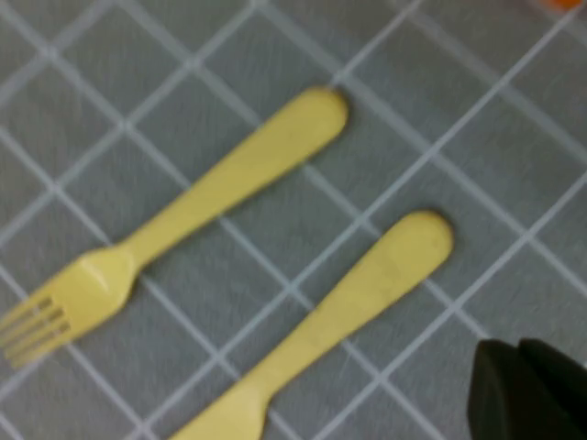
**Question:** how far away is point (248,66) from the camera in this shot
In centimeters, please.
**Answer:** 22.3 cm, roughly.

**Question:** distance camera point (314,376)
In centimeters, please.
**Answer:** That's 20.6 cm.

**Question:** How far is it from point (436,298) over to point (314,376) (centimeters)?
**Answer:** Approximately 5.4 cm.

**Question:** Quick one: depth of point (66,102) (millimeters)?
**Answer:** Around 225 mm.

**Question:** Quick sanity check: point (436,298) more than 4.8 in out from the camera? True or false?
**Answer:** true

